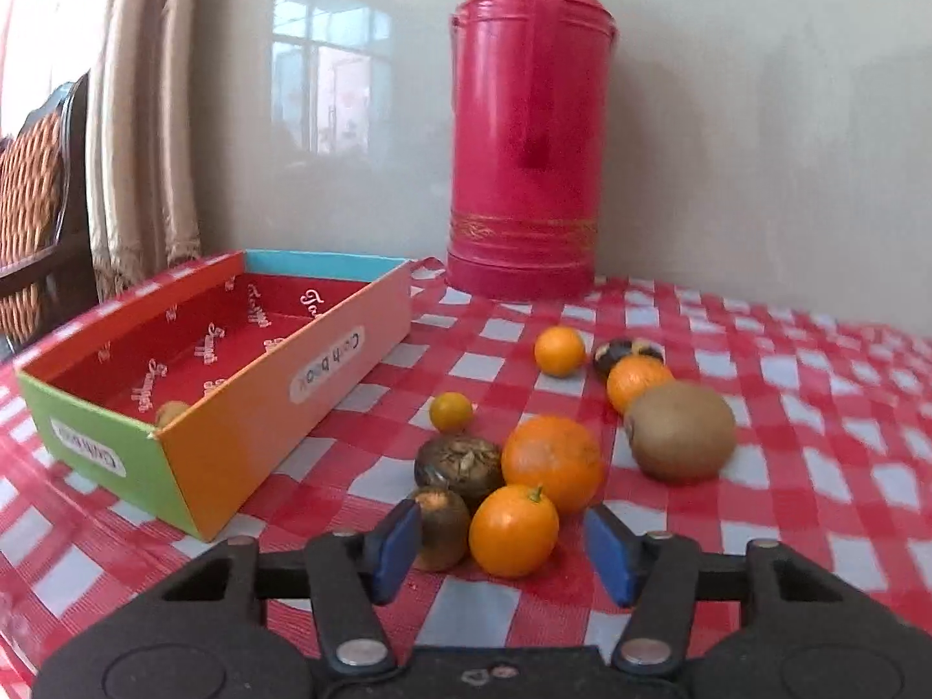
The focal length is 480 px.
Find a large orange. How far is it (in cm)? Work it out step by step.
Location: (555, 453)
Endpoints: (510, 435), (599, 485)
Size in the image = sqrt((599 - 510)**2 + (485 - 435)**2) = 102 px
Real size ~ 4.1 cm
Depth = focal length * real size / size in the image = 480 * 4.1 / 102 = 19.3 cm
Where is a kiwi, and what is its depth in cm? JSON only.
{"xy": [681, 430], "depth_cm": 21.2}
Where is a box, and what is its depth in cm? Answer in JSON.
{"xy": [260, 339], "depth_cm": 34.3}
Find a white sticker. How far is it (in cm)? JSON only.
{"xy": [340, 354], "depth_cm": 26.3}
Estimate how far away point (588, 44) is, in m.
0.329
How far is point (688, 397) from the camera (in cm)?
22.1
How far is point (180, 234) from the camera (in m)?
0.594
